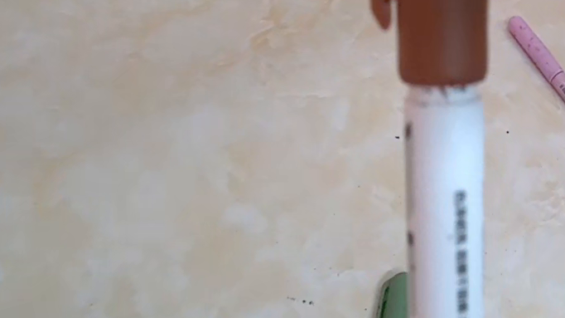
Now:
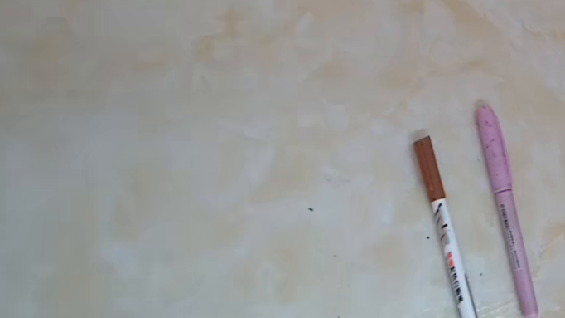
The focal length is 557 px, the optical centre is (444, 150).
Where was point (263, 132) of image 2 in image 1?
[333, 90]
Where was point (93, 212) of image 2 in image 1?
[210, 188]
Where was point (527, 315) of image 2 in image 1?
out of view
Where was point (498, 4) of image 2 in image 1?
out of view
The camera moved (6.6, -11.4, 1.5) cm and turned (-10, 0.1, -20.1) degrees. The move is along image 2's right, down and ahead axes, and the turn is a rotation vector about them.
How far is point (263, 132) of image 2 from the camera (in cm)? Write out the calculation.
Same point in image 1: (333, 90)
Lens distortion: small
Corrected for the turn = (333, 90) rotated by (10, -0.1, 20.1) degrees = (373, -46)
Shift in y = -46 - 132 = -178 px
Pixels from centre = -46 - 150 = -196 px
Depth = (focal length * move down - pixels from centre * move ahead) / shift = (557 * (-11.4) - (-196) * 1.5) / (-178) = (-6349.8 - (-294)) / (-178) = -6055.8 / (-178) = 34.0 cm
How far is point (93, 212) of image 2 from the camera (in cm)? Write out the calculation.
Same point in image 1: (210, 188)
Lens distortion: small
Corrected for the turn = (210, 188) rotated by (10, -0.1, 20.1) degrees = (223, 8)
Shift in y = 8 - 212 = -204 px
Pixels from centre = 8 - 150 = -142 px
Depth = (focal length * move down - pixels from centre * move ahead) / shift = (557 * (-11.4) - (-142) * 1.5) / (-204) = (-6349.8 - (-213)) / (-204) = -6136.8 / (-204) = 30.1 cm
